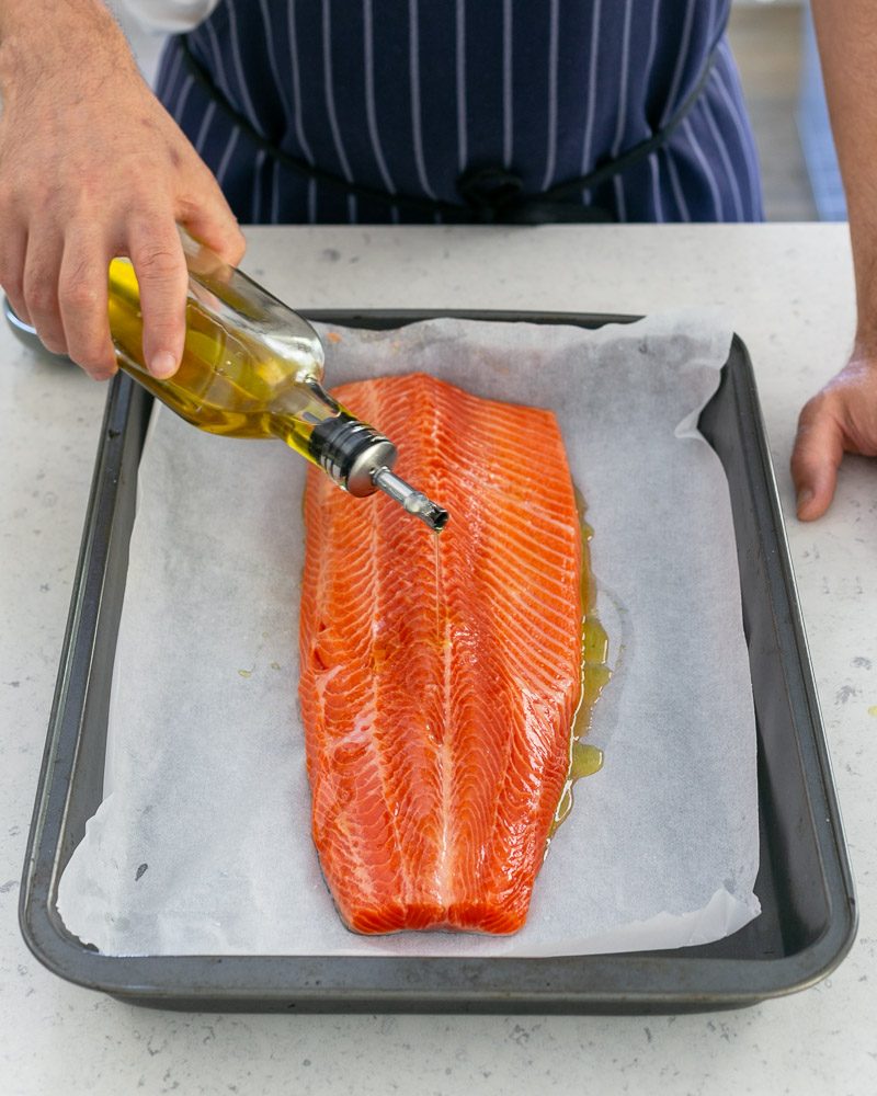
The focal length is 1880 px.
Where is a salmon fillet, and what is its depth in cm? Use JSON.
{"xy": [440, 663], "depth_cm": 71.4}
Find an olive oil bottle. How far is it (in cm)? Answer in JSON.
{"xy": [257, 377], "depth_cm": 70.0}
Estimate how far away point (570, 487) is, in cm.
79.3
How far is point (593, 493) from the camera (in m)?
0.800
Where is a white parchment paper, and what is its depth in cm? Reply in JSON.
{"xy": [239, 674], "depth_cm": 73.6}
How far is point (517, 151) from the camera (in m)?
0.871
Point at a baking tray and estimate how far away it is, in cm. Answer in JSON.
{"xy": [487, 988], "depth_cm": 60.6}
